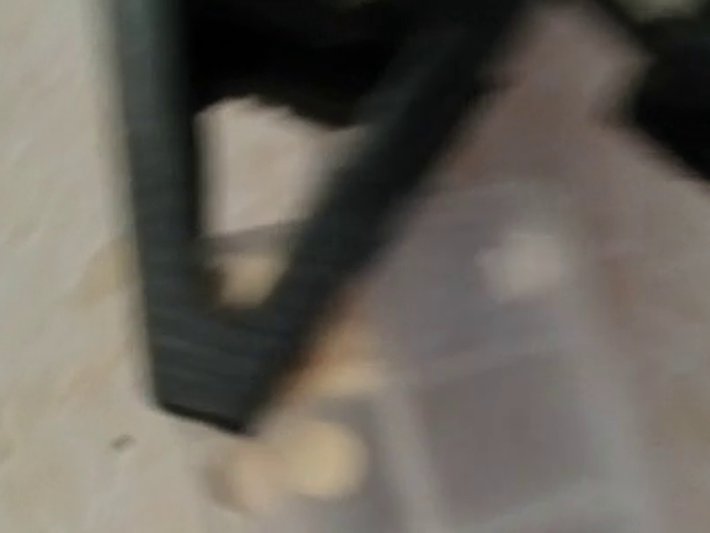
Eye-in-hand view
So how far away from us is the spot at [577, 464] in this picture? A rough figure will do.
In this image, the depth of the spot at [577, 464] is roughly 0.30m.
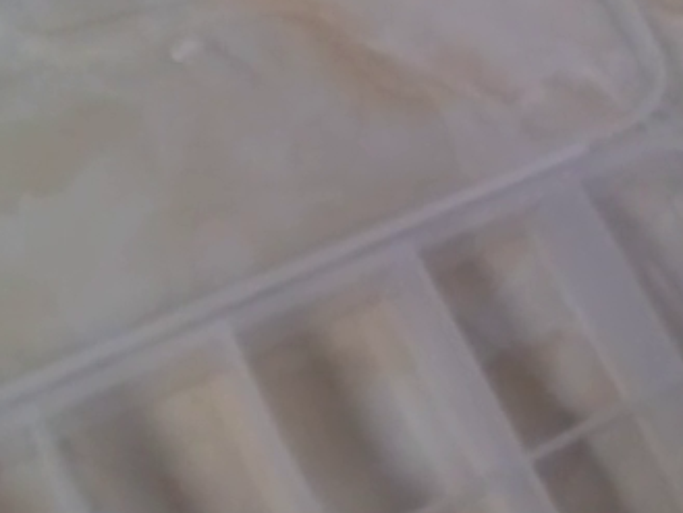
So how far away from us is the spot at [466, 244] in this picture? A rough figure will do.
In this image, the depth of the spot at [466, 244] is roughly 0.15m.
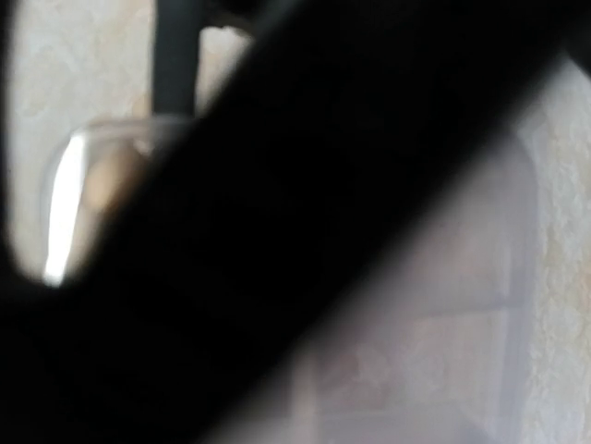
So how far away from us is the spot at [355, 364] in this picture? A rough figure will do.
In this image, the depth of the spot at [355, 364] is roughly 0.26m.
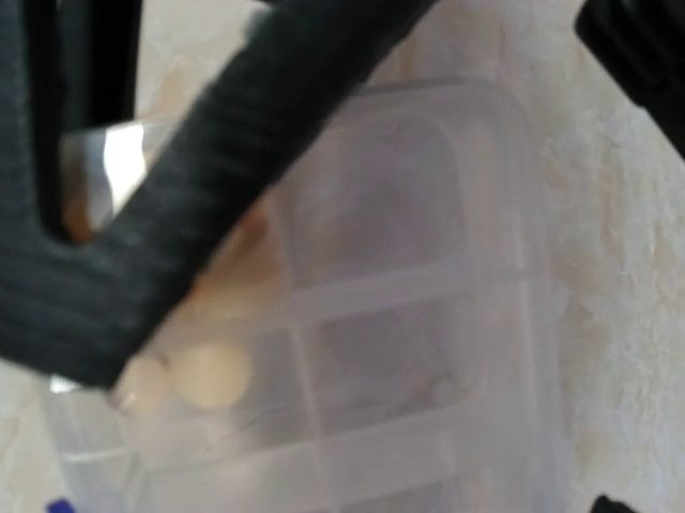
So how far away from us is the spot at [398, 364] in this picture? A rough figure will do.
In this image, the depth of the spot at [398, 364] is roughly 0.23m.
